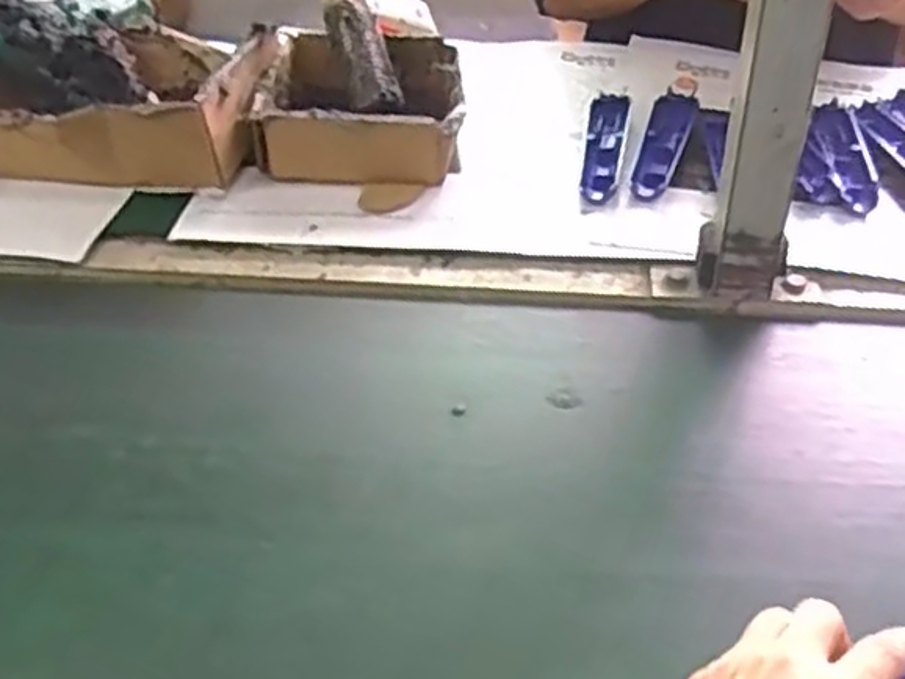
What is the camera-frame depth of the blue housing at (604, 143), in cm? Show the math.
Edges: (612, 93), (594, 206)
Actual span across the view ≈ 9.4 cm
Apparent span = √((612 - 594)² + (206 - 93)²) = 114 px
Focal length ≈ 1000 px
Depth = focal length · actual span / apparent span = 1000 · 9.4 / 114 = 82.5 cm
